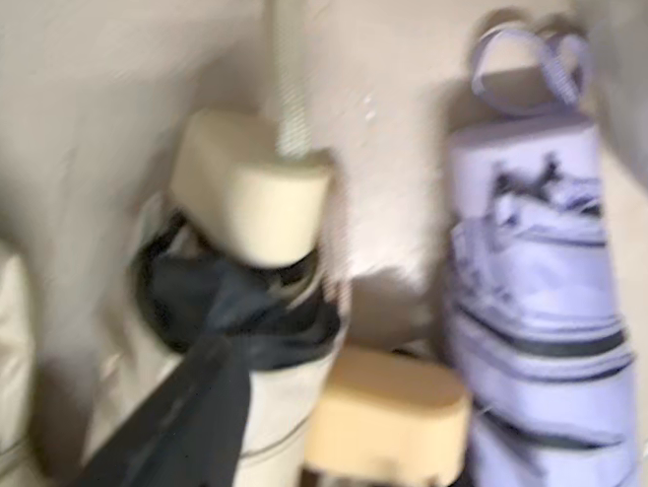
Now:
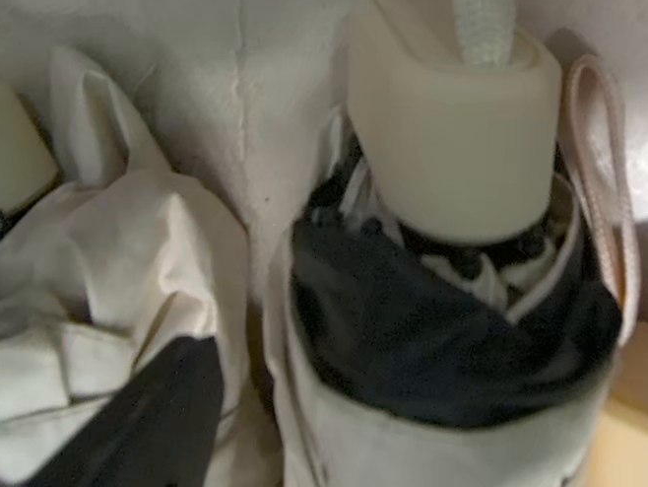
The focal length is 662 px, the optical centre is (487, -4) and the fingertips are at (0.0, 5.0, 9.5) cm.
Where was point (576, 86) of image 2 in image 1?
[329, 184]
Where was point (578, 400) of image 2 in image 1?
[321, 357]
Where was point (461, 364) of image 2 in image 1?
[263, 329]
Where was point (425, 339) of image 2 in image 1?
[244, 315]
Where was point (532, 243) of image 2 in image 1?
[300, 271]
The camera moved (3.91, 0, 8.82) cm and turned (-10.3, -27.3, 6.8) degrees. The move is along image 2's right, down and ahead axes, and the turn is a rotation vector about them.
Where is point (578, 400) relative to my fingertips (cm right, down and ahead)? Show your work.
In image 1: (321, 357)
Lens distortion: small
With the camera's turn undone = (321, 357) rotated by (10.3, 27.3, -6.8) degrees = (678, 214)
Disparity in y = 214 − 400 = -186 px
Pixels from centre = 214 − (-4) = 218 px
Depth = (focal length × move down − pixels from centre × move ahead) / disparity = (662 × 0 − 218 × 8.82) / (-186) = (0 − 1922.76) / (-186) = -1922.76 / (-186) = 10.3 cm
Right of the camera ≈ 1.4 cm
Down from the camera ≈ 5.9 cm
Offset = (right, down, depth) − fingertips = (1.4, 5.9, 10.3) − (0.0, 5.0, 9.5) = (1.4, 0.9, 0.8) cm
Is that point where the fingertips would close? maybe
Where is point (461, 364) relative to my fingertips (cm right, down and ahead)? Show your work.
In image 1: (263, 329)
Lens distortion: small
With the camera's turn undone = (263, 329) rotated by (10.3, 27.3, -6.8) degrees = (622, 186)
Disparity in y = 186 − 364 = -178 px
Pixels from centre = 186 − (-4) = 190 px
Depth = (focal length × move down − pixels from centre × move ahead) / disparity = (662 × 0 − 190 × 8.82) / (-178) = (0 − 1675.8) / (-178) = -1675.8 / (-178) = 9.4 cm
Right of the camera ≈ -0.4 cm
Down from the camera ≈ 4.9 cm
Offset = (right, down, depth) − fingertips = (-0.4, 4.9, 9.4) − (0.0, 5.0, 9.5) = (-0.4, -0.1, -0.1) cm
Is that point where the fingertips would close? yes
